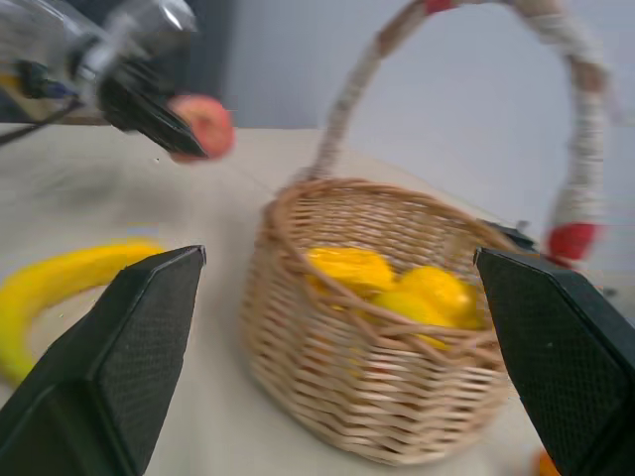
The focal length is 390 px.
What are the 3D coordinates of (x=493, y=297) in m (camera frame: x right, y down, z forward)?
(0.043, 0.014, 0.092)

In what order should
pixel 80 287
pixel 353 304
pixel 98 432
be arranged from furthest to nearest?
pixel 80 287, pixel 353 304, pixel 98 432

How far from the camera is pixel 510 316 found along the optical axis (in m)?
0.083

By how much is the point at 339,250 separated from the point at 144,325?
0.280 meters

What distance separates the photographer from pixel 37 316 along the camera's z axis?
0.248 meters

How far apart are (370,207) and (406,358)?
0.195 m

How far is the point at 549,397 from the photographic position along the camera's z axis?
69 mm

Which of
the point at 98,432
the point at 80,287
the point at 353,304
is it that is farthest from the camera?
the point at 80,287

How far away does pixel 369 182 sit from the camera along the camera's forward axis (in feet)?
1.164

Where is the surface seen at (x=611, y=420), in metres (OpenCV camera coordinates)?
(0.044, 0.027, 0.056)

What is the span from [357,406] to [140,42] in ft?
0.999

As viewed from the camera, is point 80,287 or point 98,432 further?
point 80,287

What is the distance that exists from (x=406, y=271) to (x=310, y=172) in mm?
135

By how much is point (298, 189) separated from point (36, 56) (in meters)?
0.232

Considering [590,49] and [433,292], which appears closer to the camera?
[590,49]

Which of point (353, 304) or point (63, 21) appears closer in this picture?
point (353, 304)

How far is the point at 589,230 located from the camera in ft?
0.649

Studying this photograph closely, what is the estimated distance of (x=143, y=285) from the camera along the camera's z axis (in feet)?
0.224

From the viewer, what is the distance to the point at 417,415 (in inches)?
8.03

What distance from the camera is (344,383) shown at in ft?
0.670

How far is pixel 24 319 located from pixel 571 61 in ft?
1.085

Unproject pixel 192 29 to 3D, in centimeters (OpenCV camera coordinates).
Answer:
(-9.4, -16.5, 30.8)

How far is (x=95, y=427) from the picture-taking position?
0.056 meters
